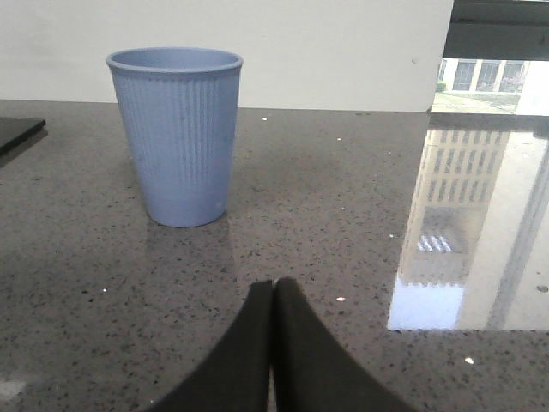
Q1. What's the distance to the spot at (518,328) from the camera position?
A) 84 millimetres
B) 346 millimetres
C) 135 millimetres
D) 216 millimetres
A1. D

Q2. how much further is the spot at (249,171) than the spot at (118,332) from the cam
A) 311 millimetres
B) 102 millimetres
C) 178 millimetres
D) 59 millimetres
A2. C

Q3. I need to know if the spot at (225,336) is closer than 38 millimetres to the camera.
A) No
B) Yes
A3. A

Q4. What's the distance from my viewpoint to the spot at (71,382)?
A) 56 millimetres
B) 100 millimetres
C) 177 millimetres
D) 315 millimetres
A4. C

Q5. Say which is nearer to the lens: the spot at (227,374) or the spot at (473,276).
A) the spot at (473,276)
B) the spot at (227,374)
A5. B

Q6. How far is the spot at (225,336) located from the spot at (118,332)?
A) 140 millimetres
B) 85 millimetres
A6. A

